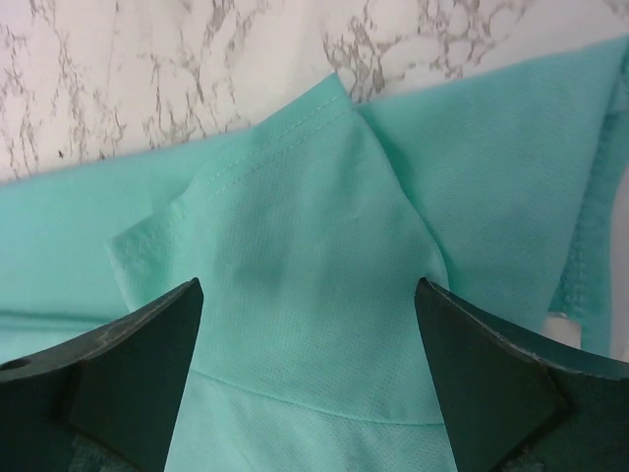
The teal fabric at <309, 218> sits 32 millimeters from the gripper's fingertips.
